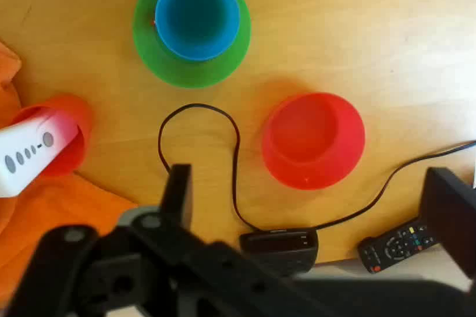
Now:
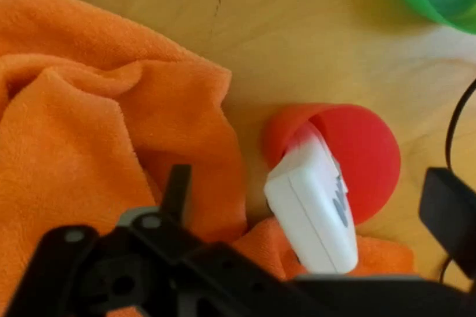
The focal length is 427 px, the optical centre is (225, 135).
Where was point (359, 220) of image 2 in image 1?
[55, 174]
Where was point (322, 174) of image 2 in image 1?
[10, 142]
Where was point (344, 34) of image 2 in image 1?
[111, 57]
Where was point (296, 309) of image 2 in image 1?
on the gripper
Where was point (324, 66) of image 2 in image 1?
[95, 74]
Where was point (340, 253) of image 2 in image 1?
out of view
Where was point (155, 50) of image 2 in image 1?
out of view
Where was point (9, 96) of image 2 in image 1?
out of view
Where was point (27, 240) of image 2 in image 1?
out of view
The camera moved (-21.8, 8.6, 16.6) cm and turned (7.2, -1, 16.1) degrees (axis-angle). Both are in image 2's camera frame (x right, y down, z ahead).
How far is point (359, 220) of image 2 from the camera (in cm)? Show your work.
In image 1: (55, 174)
Lens distortion: small
Corrected for the turn = (55, 174) rotated by (-7.2, 1, -16.1) degrees = (84, 274)
Disparity in x = 84 - 359 = -275 px
Pixels from centre = 84 - 225 = -141 px
Depth = (focal length * move right - pixels from centre * move ahead) / disparity = (427 * (-21.8) - (-141) * 16.6) / (-275) = (-9308.6 - (-2340.6)) / (-275) = -6968 / (-275) = 25.3 cm
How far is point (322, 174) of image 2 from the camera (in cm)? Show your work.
In image 1: (10, 142)
Lens distortion: small
Corrected for the turn = (10, 142) rotated by (-7.2, 1, -16.1) degrees = (33, 254)
Disparity in x = 33 - 322 = -289 px
Pixels from centre = 33 - 225 = -192 px
Depth = (focal length * move right - pixels from centre * move ahead) / disparity = (427 * (-21.8) - (-192) * 16.6) / (-289) = (-9308.6 - (-3187.2)) / (-289) = -6121.4 / (-289) = 21.2 cm
